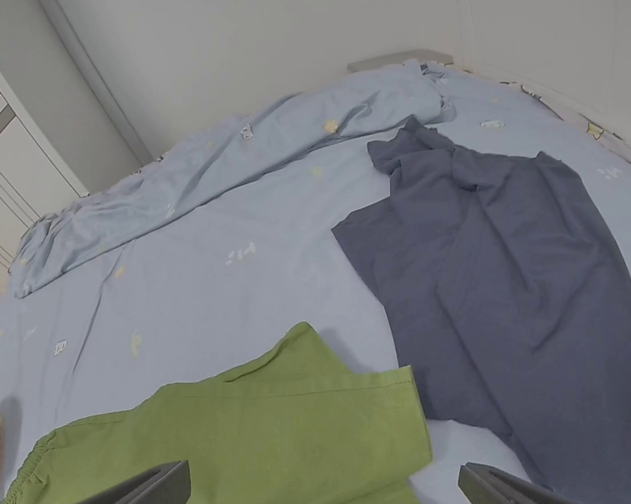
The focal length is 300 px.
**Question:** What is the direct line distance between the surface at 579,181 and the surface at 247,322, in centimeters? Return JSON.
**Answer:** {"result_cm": 50}

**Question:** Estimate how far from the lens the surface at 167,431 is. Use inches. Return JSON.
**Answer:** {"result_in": 8}

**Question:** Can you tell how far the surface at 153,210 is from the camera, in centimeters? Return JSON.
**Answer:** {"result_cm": 64}

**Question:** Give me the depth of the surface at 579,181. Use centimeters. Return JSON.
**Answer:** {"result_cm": 34}

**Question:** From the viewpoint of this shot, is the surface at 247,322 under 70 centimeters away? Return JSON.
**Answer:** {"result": true}

